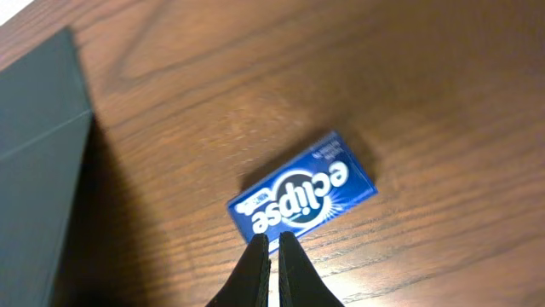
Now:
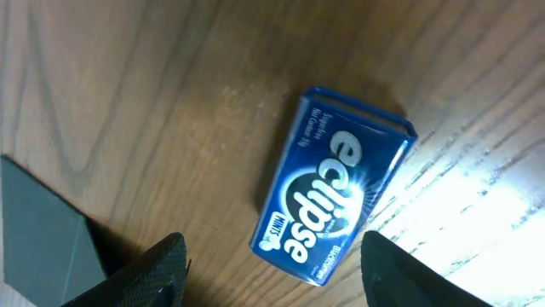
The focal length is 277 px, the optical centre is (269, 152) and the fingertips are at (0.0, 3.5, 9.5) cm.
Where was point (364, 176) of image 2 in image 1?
[337, 195]
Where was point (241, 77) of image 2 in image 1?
[298, 100]
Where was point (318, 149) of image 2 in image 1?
[321, 164]
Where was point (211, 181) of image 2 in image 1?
[224, 148]
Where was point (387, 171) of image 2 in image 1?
[352, 200]
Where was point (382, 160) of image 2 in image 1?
[354, 192]
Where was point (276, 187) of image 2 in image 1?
[279, 172]
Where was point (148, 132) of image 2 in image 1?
[207, 89]
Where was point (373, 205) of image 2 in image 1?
[331, 218]
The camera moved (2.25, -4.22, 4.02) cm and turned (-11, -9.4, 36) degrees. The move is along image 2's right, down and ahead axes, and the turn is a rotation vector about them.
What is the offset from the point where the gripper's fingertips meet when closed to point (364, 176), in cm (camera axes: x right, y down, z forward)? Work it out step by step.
Same point in image 1: (337, 195)
Lens distortion: small
Corrected for the turn = (337, 195) rotated by (11, 9.4, -36) degrees = (382, 80)
Parallax in y = 80 - 176 = -96 px
Pixels from centre = 80 - 152 = -72 px
Depth = (focal length * move down - pixels from centre * move ahead) / parallax = (277 * (-4.22) - (-72) * 4.02) / (-96) = (-1168.94 - (-289.44)) / (-96) = -879.5 / (-96) = 9.2 cm
Right of the camera = (x - centre x) * depth / focal length = (364 - 269) * 9.2 / 277 = 3.2 cm
Down from the camera = (y - centre y) * depth / focal length = (176 - 152) * 9.2 / 277 = 0.8 cm
Offset = (right, down, depth) - fingertips = (3.2, 0.8, 9.2) - (0.0, 3.5, 9.5) = (3.2, -2.7, -0.3) cm
Between the fingers? no
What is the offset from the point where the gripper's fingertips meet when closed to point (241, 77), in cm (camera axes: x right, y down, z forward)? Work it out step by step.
Same point in image 1: (298, 100)
Lens distortion: small
Corrected for the turn = (298, 100) rotated by (11, 9.4, -36) degrees = (289, 21)
Parallax in y = 21 - 77 = -56 px
Pixels from centre = 21 - 152 = -131 px
Depth = (focal length * move down - pixels from centre * move ahead) / parallax = (277 * (-4.22) - (-131) * 4.02) / (-56) = (-1168.94 - (-526.62)) / (-56) = -642.32 / (-56) = 11.5 cm
Right of the camera = (x - centre x) * depth / focal length = (241 - 269) * 11.5 / 277 = -1.2 cm
Down from the camera = (y - centre y) * depth / focal length = (77 - 152) * 11.5 / 277 = -3.1 cm
Offset = (right, down, depth) - fingertips = (-1.2, -3.1, 11.5) - (0.0, 3.5, 9.5) = (-1.2, -6.6, 2.0) cm
Between the fingers? no
